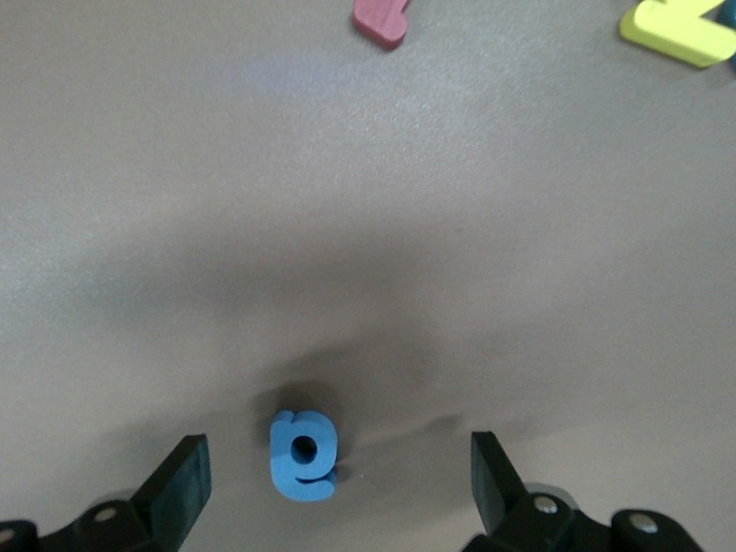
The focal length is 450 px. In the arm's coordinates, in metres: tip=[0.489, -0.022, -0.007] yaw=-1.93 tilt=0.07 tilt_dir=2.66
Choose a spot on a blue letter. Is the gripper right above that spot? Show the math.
Blue letter: at (303, 436)
Where the gripper would land: (341, 439)
Offset right in the picture: about -0.014 m
Offset up in the picture: about 0.000 m
Picture right, in the arm's axes = (cos(yaw), sin(yaw)) = (cos(-1.93), sin(-1.93)) = (-0.352, -0.936)
Picture up, in the arm's axes = (-sin(yaw), cos(yaw)) = (0.936, -0.352)
Move = offset right * picture right + offset up * picture up = -0.014 * (-0.352, -0.936) + 0.000 * (0.936, -0.352) = (0.005, 0.013) m
Goal = tip + move = (0.489, -0.022) + (0.005, 0.013) = (0.494, -0.009) m
Length of the move = sqrt(0.005^2 + 0.013^2) = 0.014 m
Lined up (within 0.02 m)? 0.014 < 0.02, so yes
